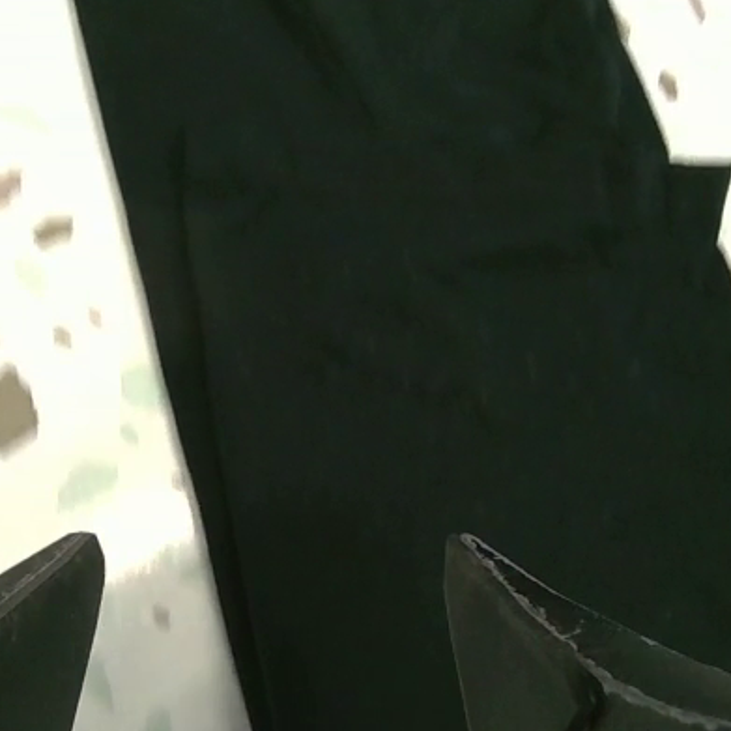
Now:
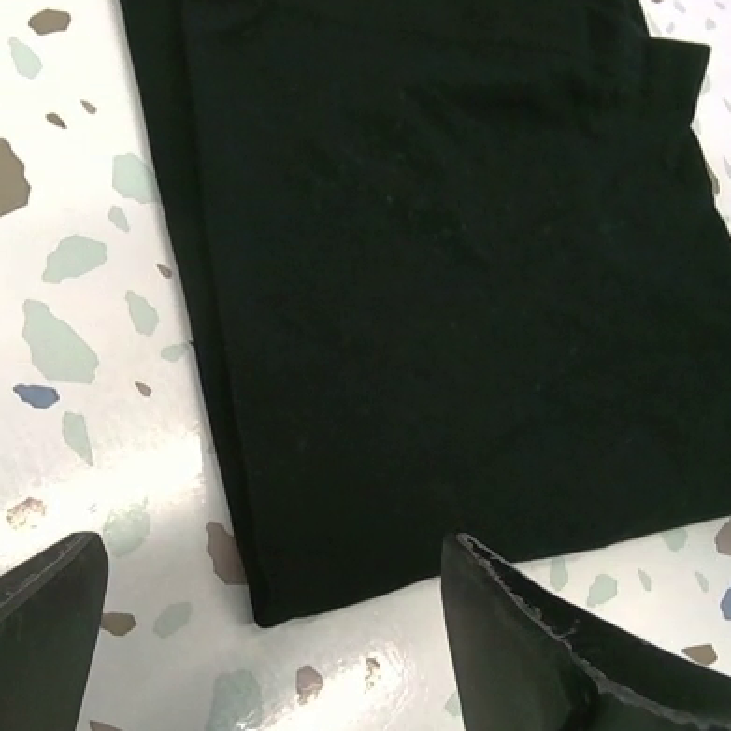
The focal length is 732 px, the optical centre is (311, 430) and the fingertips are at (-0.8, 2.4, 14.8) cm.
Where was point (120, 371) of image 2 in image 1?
[138, 602]
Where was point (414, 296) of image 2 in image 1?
[436, 479]
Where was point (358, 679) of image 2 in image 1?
out of view
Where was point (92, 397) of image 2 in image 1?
[111, 635]
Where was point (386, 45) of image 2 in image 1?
[394, 214]
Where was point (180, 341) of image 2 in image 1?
[197, 560]
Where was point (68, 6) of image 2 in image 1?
[70, 211]
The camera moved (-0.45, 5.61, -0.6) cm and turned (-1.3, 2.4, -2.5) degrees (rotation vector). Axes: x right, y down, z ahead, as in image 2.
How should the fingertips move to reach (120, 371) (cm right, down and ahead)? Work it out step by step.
Same point in image 1: (138, 602)
Lens distortion: small
Without the rotation = (138, 602) rotated by (1.3, -2.4, 2.5) degrees = (99, 578)
Parallax in y = 578 - 371 = 207 px
Pixels from centre = 578 - 430 = 148 px
Depth = (focal length * move down - pixels from centre * move ahead) / parallax = (732 * 5.61 - 148 * (-0.6)) / 207 = (4106.52 - (-88.8)) / 207 = 4195.32 / 207 = 20.3 cm
Right of the camera = (x - centre x) * depth / focal length = (120 - 311) * 20.3 / 732 = -5.3 cm
Down from the camera = (y - centre y) * depth / focal length = (371 - 430) * 20.3 / 732 = -1.6 cm
Offset = (right, down, depth) - fingertips = (-5.3, -1.6, 20.3) - (-0.8, 2.4, 14.8) = (-4.5, -4.0, 5.5) cm
Would closing now pinch that exact spot? no
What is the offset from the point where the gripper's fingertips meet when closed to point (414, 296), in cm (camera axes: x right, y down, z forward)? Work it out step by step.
Same point in image 1: (436, 479)
Lens distortion: small
Without the rotation = (436, 479) rotated by (1.3, -2.4, 2.5) degrees = (403, 467)
Parallax in y = 467 - 296 = 171 px
Pixels from centre = 467 - 430 = 37 px
Depth = (focal length * move down - pixels from centre * move ahead) / parallax = (732 * 5.61 - 37 * (-0.6)) / 171 = (4106.52 - (-22.2)) / 171 = 4128.72 / 171 = 24.1 cm
Right of the camera = (x - centre x) * depth / focal length = (414 - 311) * 24.1 / 732 = 3.4 cm
Down from the camera = (y - centre y) * depth / focal length = (296 - 430) * 24.1 / 732 = -4.4 cm
Offset = (right, down, depth) - fingertips = (3.4, -4.4, 24.1) - (-0.8, 2.4, 14.8) = (4.2, -6.8, 9.3) cm
Would closing now pinch that exact spot? no
